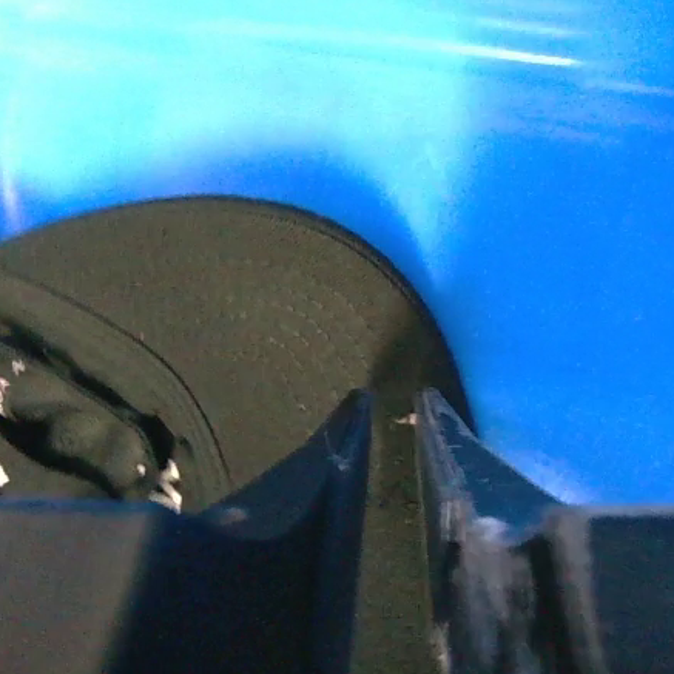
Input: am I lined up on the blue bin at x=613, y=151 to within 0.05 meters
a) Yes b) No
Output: b) No
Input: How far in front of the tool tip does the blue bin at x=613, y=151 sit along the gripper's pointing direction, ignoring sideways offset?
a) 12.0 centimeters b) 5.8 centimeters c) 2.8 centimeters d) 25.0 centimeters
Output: c) 2.8 centimeters
